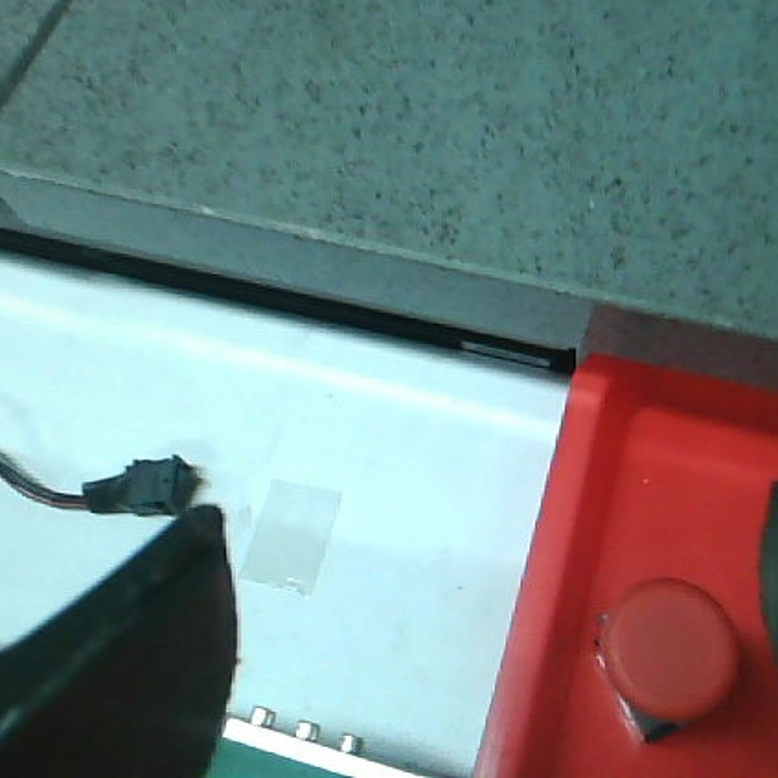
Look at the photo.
Q: If a rail moved the gripper sideways until it reached the red button near column 668, row 639, would it carry the gripper right or left in the camera image?
A: right
Q: Facing the same way as the lens, would the red button near column 668, row 639 be off to your right or left?
A: right
